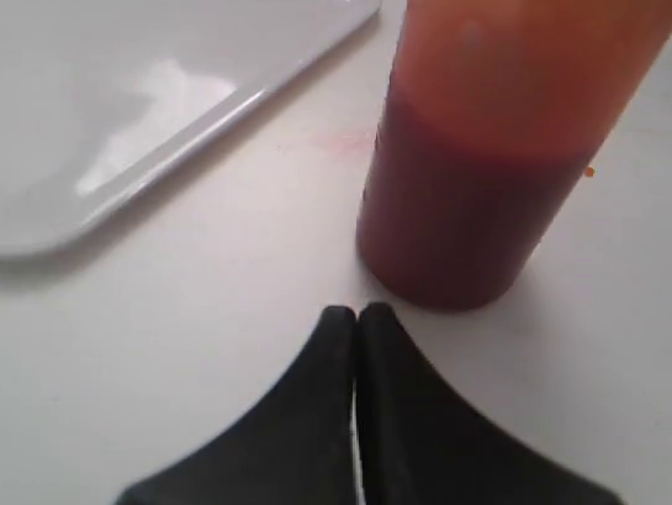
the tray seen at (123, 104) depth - 0.284 m
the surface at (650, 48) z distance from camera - 0.135 m
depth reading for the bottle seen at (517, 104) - 0.145 m
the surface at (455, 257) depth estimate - 0.203 m
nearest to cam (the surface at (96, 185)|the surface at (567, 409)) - the surface at (567, 409)
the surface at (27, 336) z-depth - 0.215 m
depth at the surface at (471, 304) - 0.231 m
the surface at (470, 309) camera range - 0.237 m
